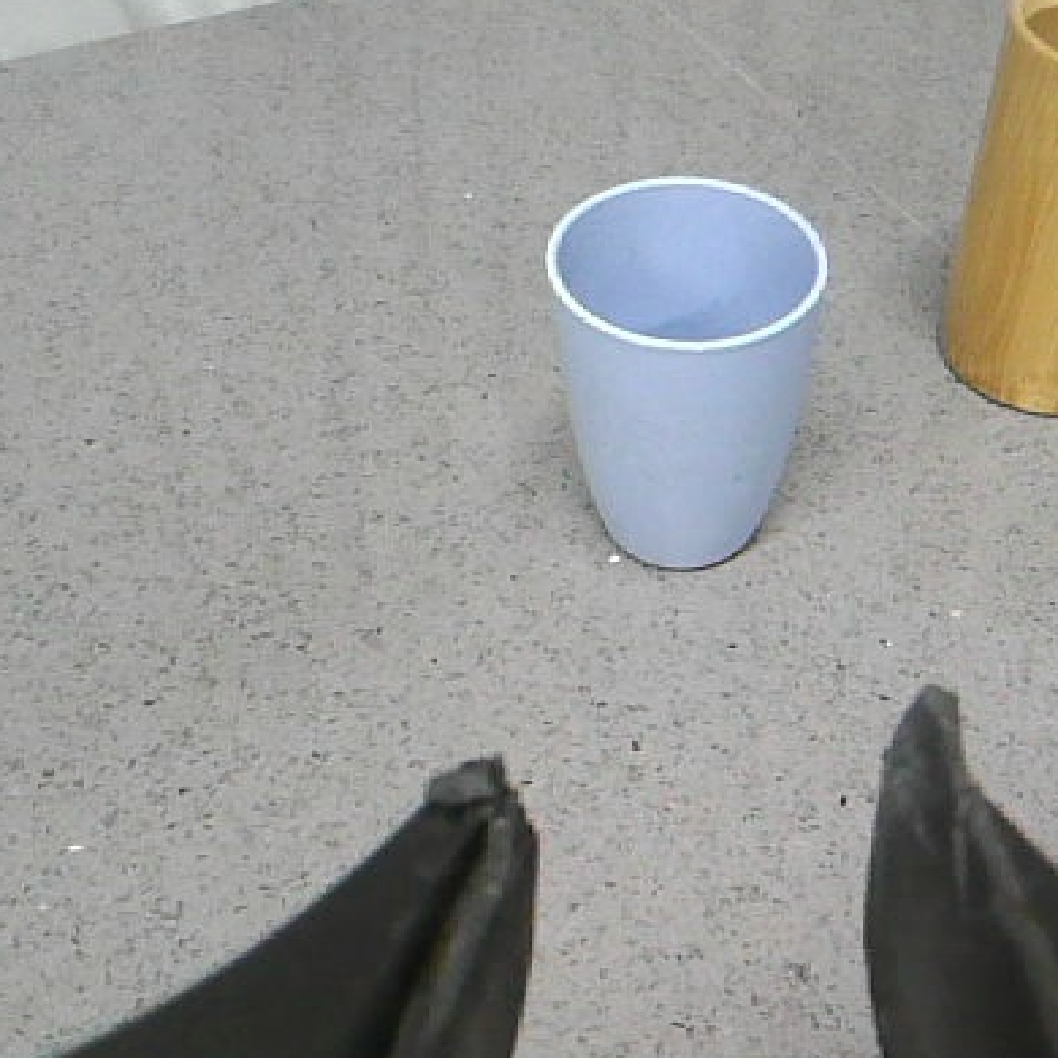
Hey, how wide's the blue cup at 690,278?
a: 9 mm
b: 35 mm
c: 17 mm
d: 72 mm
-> d
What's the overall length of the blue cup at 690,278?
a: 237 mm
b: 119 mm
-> b
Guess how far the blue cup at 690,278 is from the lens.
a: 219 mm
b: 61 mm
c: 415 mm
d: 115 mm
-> c
